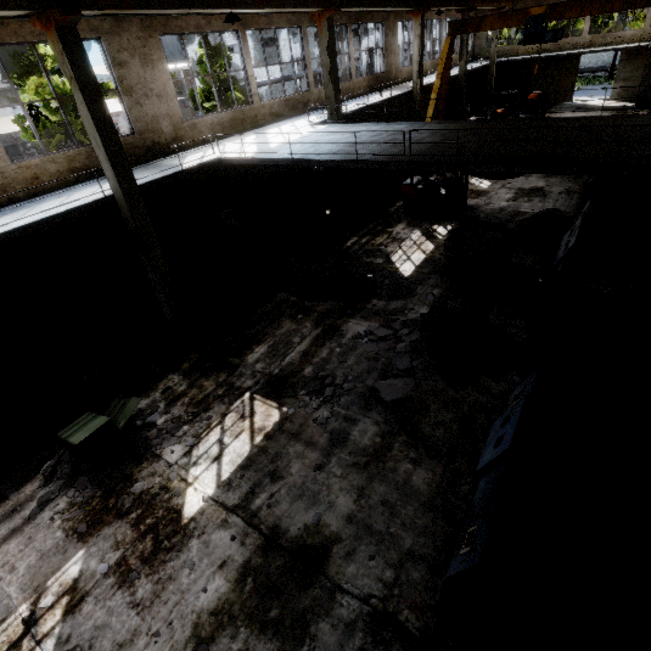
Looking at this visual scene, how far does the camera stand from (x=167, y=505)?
283 inches

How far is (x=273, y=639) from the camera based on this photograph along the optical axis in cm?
542

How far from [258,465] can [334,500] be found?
1.65 m

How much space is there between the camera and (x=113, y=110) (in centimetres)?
3147

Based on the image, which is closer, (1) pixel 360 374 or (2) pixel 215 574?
(2) pixel 215 574

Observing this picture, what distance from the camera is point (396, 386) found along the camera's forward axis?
877 centimetres

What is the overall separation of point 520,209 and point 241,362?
13047mm

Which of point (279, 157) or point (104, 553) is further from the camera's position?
point (279, 157)

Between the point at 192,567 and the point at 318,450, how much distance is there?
2.73 m

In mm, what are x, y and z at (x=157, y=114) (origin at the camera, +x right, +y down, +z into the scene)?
(-5663, -7134, 12820)

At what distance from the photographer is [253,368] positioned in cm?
993

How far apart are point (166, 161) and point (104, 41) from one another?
3.51 meters

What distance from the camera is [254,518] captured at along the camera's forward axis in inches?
266

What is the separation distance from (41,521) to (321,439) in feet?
17.1

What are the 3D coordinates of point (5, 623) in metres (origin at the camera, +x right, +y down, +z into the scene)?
(-4.69, 4.35, 6.01)

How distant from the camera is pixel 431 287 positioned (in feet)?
38.9

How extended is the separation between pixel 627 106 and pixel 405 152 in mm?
32362

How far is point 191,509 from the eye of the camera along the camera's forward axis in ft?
23.2

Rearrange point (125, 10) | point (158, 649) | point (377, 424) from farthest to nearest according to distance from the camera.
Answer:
point (125, 10) > point (377, 424) > point (158, 649)

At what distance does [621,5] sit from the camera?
1585 cm

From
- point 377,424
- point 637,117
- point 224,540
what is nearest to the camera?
point 224,540

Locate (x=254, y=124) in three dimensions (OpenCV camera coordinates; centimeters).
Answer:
(-302, -866, 1631)

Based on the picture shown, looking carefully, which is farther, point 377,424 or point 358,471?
point 377,424
